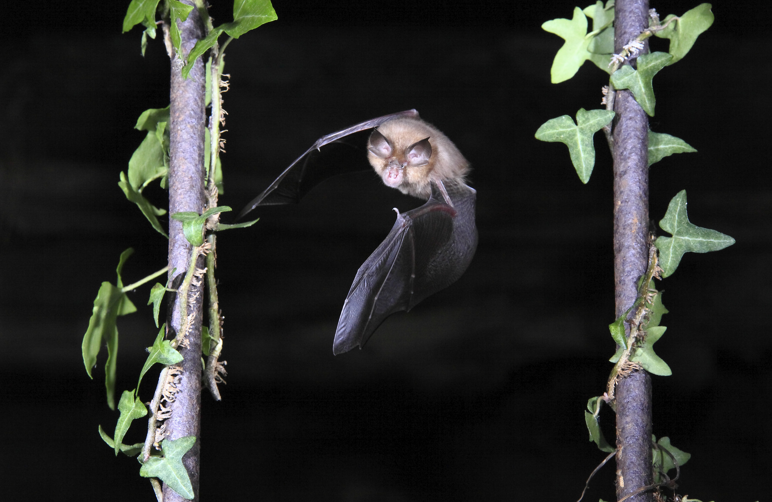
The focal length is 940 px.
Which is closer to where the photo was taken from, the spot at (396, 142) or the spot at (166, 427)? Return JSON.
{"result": "spot at (166, 427)"}
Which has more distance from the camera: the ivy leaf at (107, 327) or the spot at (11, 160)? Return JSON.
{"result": "spot at (11, 160)"}
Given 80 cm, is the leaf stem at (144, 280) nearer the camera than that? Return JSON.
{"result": true}
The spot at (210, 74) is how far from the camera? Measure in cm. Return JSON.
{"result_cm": 42.1}
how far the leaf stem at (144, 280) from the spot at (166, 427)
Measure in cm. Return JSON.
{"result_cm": 6.7}
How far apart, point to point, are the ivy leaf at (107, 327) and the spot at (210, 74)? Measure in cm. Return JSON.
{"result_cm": 12.6}
